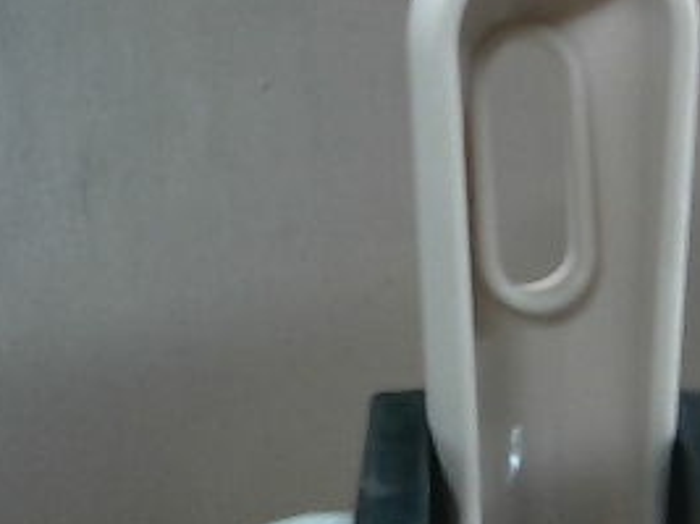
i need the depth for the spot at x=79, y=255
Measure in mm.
252 millimeters
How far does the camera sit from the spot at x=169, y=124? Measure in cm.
25.3 centimeters
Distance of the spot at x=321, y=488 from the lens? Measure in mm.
251 millimeters
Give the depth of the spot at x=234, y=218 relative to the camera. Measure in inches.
9.9 inches
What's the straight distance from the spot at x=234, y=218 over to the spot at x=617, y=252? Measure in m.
0.122 meters
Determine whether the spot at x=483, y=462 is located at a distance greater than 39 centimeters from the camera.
No
